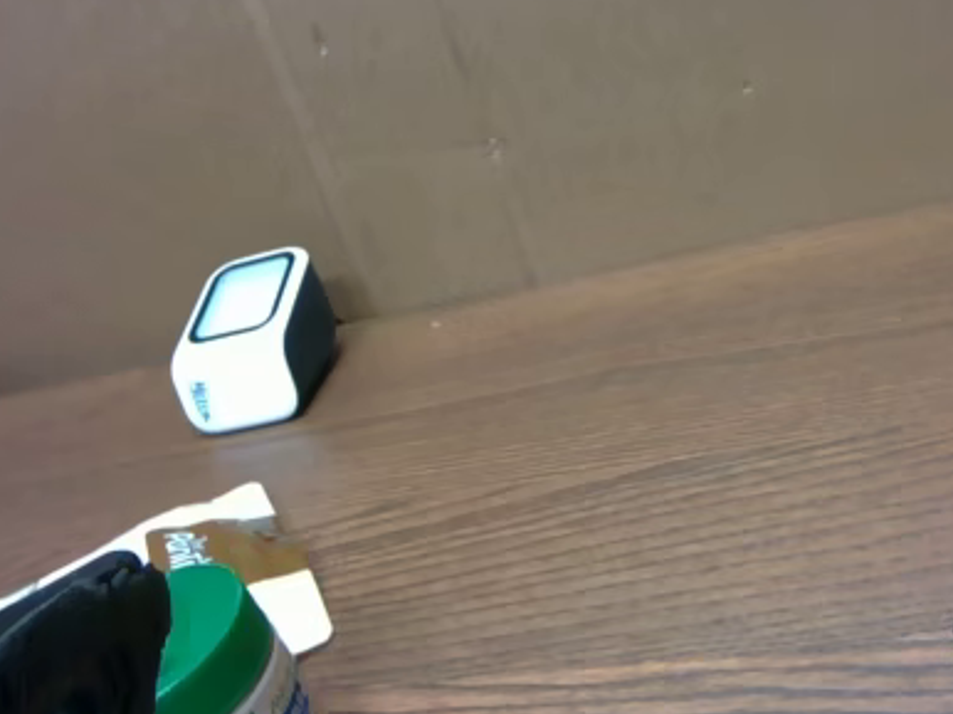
1. How much left-right adjustment before the fingers are lined up with the green-lidded jar? Roughly is fine.
left: 11 centimeters
2. How much does the wrist need to advance for the fingertips to be even with the green-lidded jar? Roughly is fine.
11 centimeters
